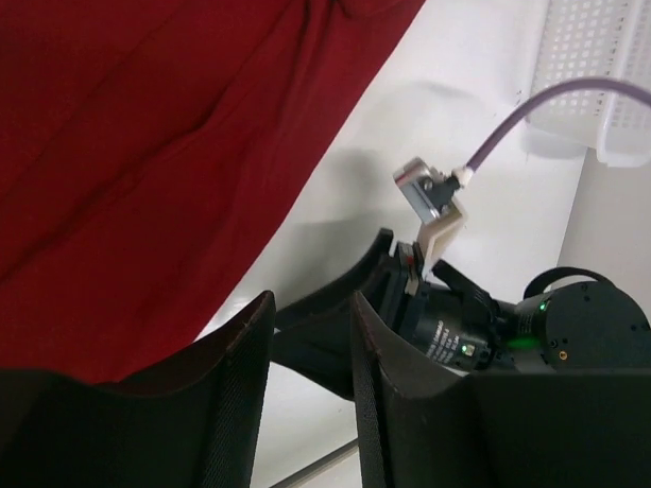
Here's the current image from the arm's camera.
**Question:** For this image, determine the depth of the spot at pixel x=187, y=75. Say it as you would aloud.
**Answer:** Twenty-four centimetres.

**Question:** What depth does the camera see the spot at pixel x=63, y=306 at? Say it as you would aloud.
**Answer:** Twenty-three centimetres.

**Question:** What's the depth of the spot at pixel x=46, y=347 in this frame? Say it as you would aloud.
**Answer:** Twenty-three centimetres.

**Question:** The spot at pixel x=274, y=48 vs the spot at pixel x=43, y=136: how much deeper into the scene is the first? Say it as you would aloud.
**Answer:** Seven centimetres.

**Question:** The spot at pixel x=101, y=145: more than 52 centimetres from the lens or not? Return a boolean.
**Answer:** False

